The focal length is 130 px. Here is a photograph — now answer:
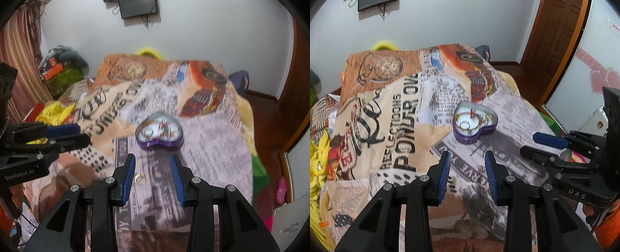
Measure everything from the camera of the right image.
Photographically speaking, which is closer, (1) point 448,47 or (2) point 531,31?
(1) point 448,47

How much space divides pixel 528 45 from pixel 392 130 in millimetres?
2184

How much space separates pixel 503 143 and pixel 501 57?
6.247ft

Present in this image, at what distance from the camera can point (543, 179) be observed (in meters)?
0.194

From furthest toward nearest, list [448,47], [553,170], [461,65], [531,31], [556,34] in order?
[531,31], [556,34], [448,47], [461,65], [553,170]

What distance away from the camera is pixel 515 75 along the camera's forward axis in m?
1.724

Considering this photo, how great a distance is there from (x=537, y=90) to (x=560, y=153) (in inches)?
65.33

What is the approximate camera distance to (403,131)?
0.221 metres

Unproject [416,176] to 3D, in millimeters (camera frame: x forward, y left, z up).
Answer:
(183, 79, -83)

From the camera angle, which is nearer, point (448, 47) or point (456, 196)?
point (456, 196)

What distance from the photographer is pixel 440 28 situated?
1.006 metres

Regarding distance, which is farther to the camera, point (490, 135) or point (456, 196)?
point (490, 135)

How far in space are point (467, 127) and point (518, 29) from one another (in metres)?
1.980

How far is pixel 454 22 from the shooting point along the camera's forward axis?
1005 millimetres

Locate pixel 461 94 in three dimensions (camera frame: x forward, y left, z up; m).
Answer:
(0.336, 0.011, 0.087)

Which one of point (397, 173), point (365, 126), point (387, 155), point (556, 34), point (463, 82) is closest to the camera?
point (397, 173)

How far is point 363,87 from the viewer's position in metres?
0.331

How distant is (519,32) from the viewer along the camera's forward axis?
1.402 m

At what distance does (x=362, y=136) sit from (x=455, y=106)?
0.799 feet

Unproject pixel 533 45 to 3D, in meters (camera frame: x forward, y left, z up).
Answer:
(1.441, -1.072, 1.262)

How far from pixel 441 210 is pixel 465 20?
5.101 feet

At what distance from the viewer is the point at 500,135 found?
275mm

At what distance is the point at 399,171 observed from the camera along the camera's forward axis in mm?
167
